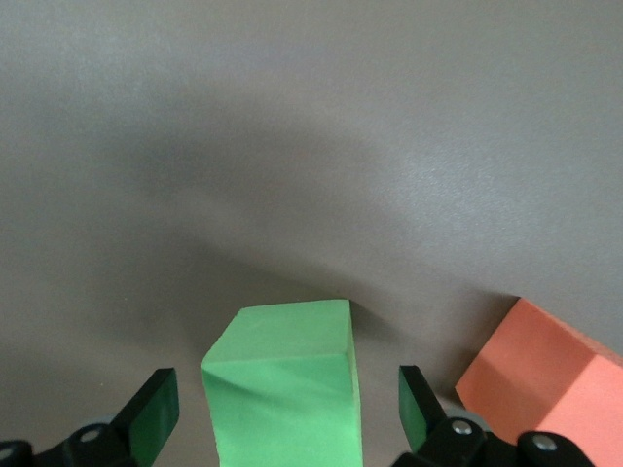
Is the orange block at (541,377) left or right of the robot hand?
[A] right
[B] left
[A]

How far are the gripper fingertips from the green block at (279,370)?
2.5 cm

